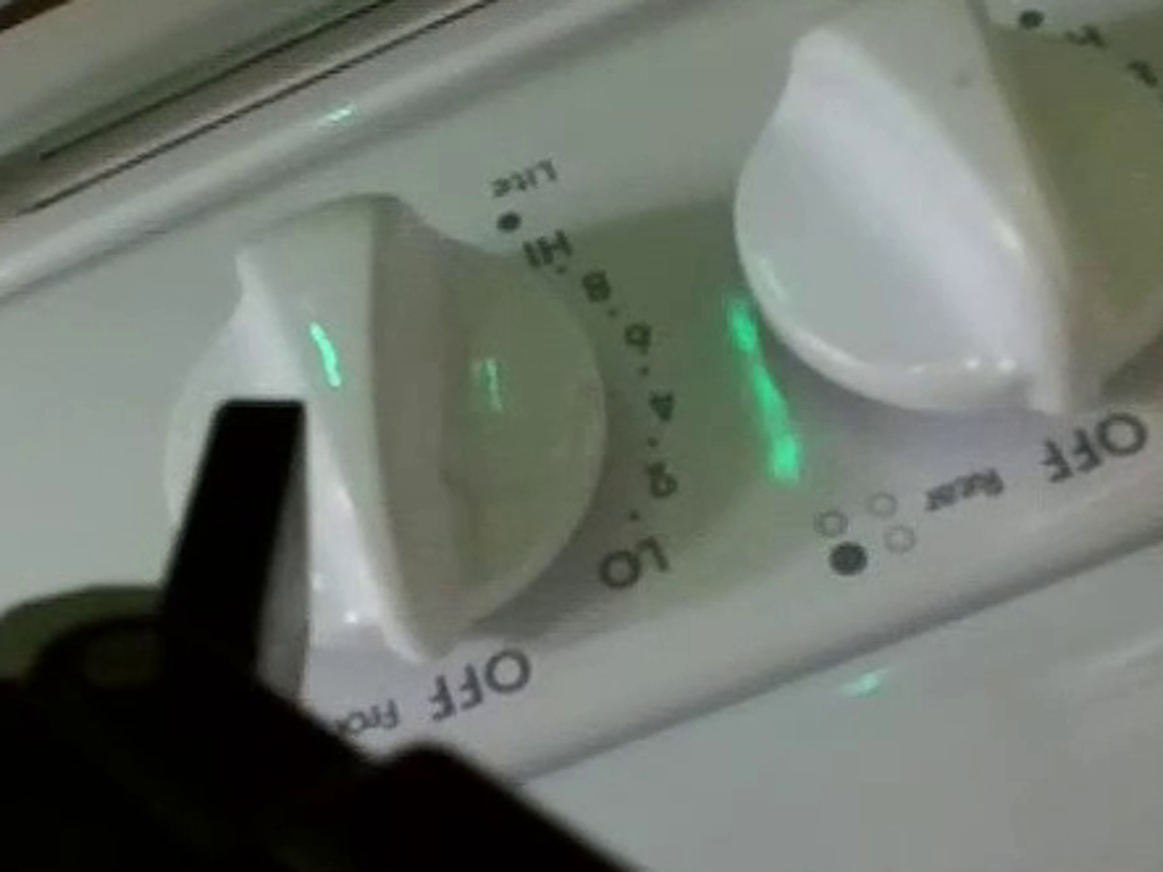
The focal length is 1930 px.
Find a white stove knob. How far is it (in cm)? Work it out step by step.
Location: (970, 208)
Edges: (776, 108), (1159, 326)
Size in the image = sqrt((1159 - 776)**2 + (326 - 108)**2) = 441 px
Actual size ~ 4.9 cm
Distance from the camera = focal length * actual size / size in the image = 1930 * 4.9 / 441 = 21.4 cm
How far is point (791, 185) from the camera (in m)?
0.22
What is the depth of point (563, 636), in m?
0.21
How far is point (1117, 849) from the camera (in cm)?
18.4
